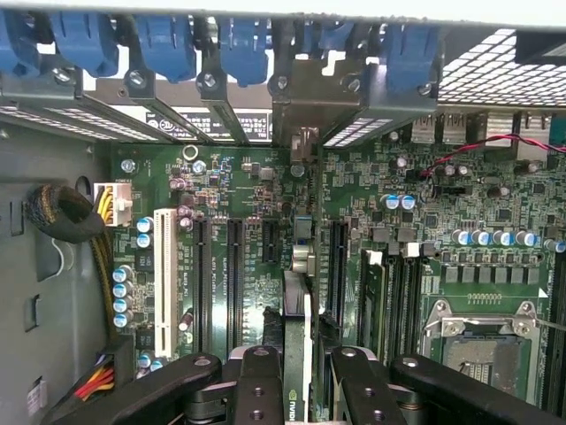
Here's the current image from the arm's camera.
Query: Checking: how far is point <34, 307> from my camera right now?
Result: 6.0 inches
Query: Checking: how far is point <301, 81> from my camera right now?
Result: 3.9 inches
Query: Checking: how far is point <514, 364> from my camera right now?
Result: 8.7 inches
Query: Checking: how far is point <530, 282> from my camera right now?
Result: 8.3 inches
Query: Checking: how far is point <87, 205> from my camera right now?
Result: 6.9 inches
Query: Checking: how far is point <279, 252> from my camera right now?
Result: 8.3 inches
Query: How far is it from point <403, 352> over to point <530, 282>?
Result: 3.5 inches
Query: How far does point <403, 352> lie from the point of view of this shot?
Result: 8.6 inches
